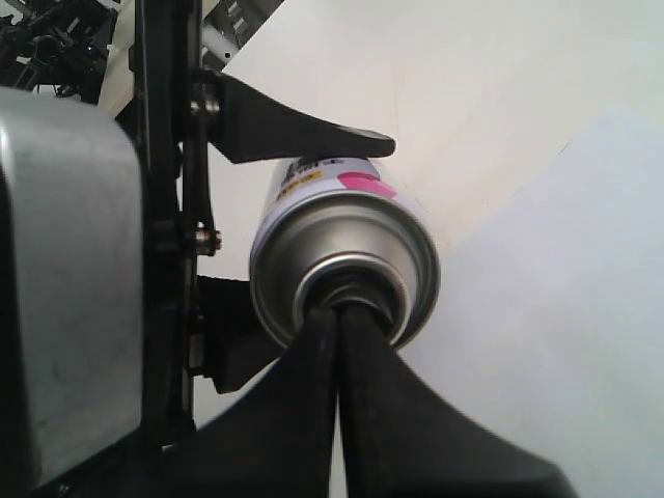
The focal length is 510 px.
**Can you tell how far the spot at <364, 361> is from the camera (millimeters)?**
Estimated at 89 mm.

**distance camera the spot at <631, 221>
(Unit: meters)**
Roughly 0.254 m.

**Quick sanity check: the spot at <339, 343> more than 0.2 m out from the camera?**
No.

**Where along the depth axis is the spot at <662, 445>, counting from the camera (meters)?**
It's roughly 0.203 m from the lens.

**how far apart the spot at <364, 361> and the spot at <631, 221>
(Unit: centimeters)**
The distance is about 21.9 cm.

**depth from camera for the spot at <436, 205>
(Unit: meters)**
Roughly 0.355 m from the viewpoint.

